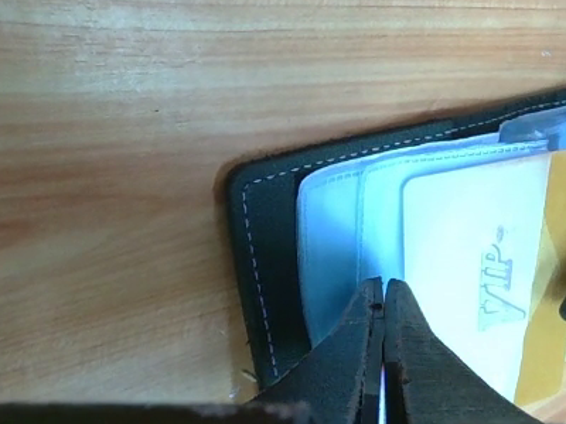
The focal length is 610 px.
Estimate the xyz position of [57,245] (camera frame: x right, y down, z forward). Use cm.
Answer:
(-3.7, 0.6, 11.0)

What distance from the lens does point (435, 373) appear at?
0.278ft

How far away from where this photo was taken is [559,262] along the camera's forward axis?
0.16 metres

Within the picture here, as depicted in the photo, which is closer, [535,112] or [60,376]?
[60,376]

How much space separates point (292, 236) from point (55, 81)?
0.05m

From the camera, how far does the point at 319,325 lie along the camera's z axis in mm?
140

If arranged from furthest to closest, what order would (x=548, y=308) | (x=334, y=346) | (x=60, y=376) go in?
(x=548, y=308)
(x=60, y=376)
(x=334, y=346)

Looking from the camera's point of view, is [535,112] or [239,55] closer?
[239,55]

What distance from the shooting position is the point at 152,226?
0.12 meters

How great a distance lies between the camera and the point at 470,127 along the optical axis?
0.15 metres

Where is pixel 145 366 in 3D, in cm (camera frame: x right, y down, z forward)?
(-2.7, 3.1, 12.9)

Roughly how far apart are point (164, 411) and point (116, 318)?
0.09 meters

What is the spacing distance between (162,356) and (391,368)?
0.06 metres

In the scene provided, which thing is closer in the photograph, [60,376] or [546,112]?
[60,376]

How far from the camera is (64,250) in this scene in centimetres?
11.1

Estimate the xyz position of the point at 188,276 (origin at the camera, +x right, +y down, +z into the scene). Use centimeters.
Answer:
(-1.8, 1.3, 12.6)

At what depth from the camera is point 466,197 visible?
0.475 feet

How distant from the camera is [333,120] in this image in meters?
0.13

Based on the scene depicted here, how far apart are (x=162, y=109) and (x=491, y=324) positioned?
0.10m

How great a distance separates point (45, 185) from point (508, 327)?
4.82 inches

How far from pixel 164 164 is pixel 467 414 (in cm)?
6.9

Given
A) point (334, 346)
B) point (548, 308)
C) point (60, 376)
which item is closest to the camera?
point (334, 346)

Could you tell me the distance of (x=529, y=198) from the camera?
0.500 feet
